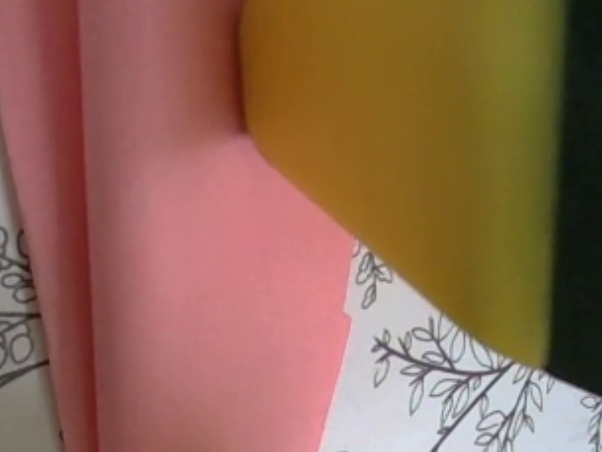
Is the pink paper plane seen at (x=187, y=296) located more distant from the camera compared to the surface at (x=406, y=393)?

Nope

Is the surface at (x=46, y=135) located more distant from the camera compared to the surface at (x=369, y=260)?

Nope

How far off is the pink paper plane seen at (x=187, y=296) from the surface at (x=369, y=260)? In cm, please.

Around 3.0 centimetres, point to point.

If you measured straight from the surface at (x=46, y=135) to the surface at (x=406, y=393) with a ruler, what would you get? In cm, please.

I get 6.0 centimetres.

